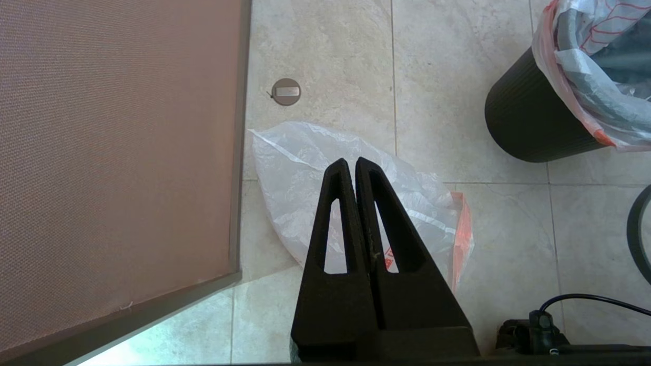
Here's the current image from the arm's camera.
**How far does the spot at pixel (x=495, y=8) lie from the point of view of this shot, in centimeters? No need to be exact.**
Approx. 77 cm

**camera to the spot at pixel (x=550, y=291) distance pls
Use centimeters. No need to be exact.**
Approx. 65 cm

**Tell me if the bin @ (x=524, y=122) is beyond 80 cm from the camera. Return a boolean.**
False

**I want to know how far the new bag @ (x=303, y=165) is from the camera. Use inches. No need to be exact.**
Approx. 21 in

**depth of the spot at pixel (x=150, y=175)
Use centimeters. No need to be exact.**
Approx. 34 cm

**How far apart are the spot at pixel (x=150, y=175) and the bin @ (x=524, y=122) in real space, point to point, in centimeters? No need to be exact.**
Approx. 59 cm

